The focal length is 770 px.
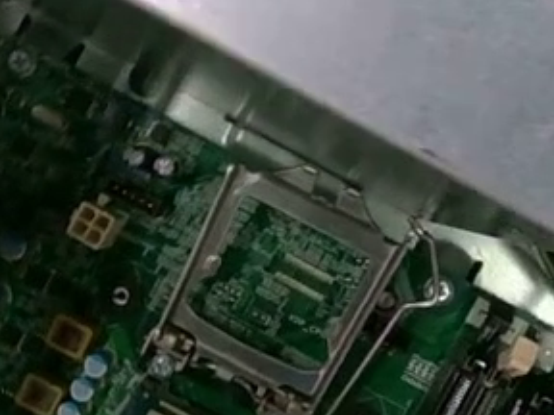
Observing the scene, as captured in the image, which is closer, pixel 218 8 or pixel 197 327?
pixel 218 8

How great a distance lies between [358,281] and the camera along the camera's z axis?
8.37 inches

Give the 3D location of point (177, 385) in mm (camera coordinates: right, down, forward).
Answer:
(-27, 49, 214)

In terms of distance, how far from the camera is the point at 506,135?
0.230 ft

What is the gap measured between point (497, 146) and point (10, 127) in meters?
0.176

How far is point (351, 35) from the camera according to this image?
0.071 meters

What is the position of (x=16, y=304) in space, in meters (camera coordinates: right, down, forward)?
(-0.072, 0.027, 0.217)

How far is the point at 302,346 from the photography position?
0.214 m

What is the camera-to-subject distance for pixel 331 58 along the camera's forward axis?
0.233ft

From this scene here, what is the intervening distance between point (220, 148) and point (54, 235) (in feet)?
0.171

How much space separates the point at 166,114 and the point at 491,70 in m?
0.158

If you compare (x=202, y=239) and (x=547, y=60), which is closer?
(x=547, y=60)

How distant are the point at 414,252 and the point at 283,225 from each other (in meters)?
0.037

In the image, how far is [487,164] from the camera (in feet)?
0.230

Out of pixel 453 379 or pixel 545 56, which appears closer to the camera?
pixel 545 56

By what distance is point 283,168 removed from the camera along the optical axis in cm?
21.7

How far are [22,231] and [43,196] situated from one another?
11 mm

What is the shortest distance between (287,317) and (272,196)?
1.34 inches

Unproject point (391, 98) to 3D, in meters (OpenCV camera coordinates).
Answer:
(0.011, -0.010, 0.071)

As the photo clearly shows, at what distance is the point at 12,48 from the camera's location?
0.217 m

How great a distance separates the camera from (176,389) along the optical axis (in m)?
0.214
